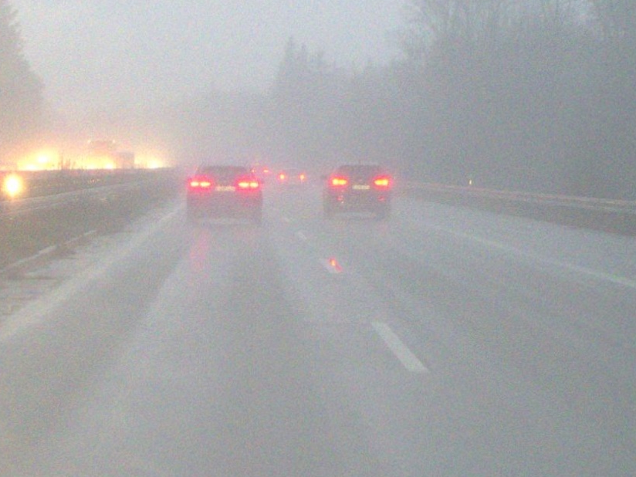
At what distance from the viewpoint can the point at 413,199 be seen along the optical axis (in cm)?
7606

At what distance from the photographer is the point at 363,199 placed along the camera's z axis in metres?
75.9

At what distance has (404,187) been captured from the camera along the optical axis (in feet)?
249

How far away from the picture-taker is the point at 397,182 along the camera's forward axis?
249ft
